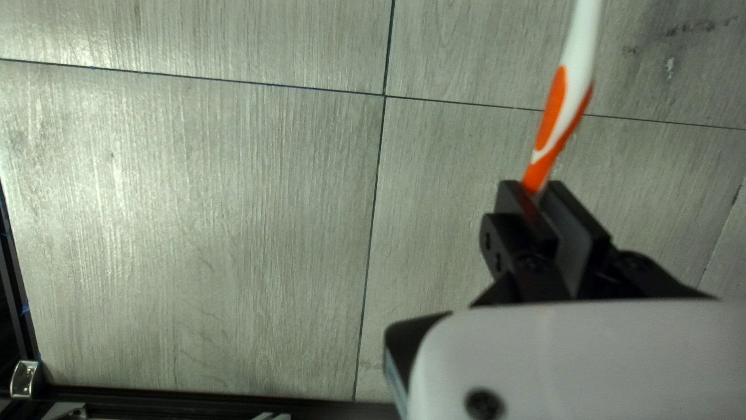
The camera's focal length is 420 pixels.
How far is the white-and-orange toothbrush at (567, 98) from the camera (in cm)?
11.6
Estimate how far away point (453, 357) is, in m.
0.075
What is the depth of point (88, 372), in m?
0.411
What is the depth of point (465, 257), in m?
0.374
